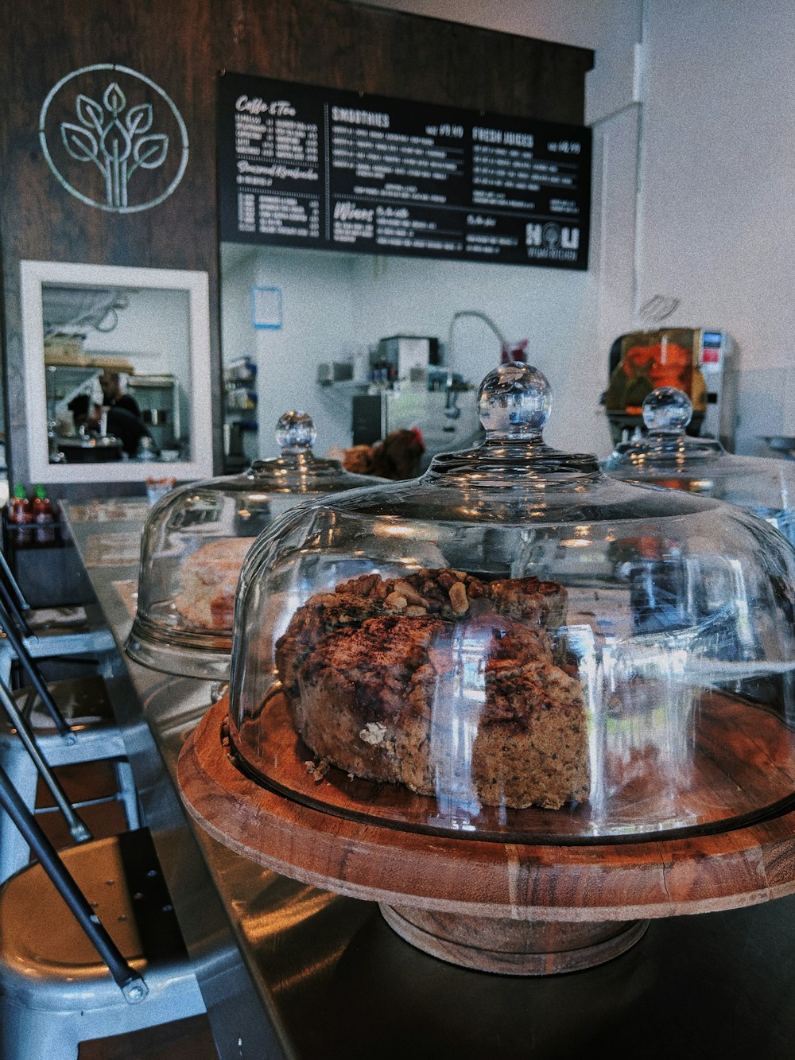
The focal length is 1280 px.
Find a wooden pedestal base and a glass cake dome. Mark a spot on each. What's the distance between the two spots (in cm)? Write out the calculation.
Wooden pedestal base: pixel (513, 941), depth ~ 72.4 cm
Glass cake dome: pixel (219, 550), depth ~ 99.0 cm
Offset in the image plane ~ 29.8 cm
Depth offset = 99.0 - 72.4 = 26.6 cm
Distance = sqrt(offset in the image plane**2 + depth offset**2) = sqrt(29.8**2 + 26.6**2) = 39.9 cm
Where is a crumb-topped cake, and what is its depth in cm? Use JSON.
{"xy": [441, 687], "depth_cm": 73.8}
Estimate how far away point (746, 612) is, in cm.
78.3
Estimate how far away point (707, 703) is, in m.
0.767
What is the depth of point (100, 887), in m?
0.907
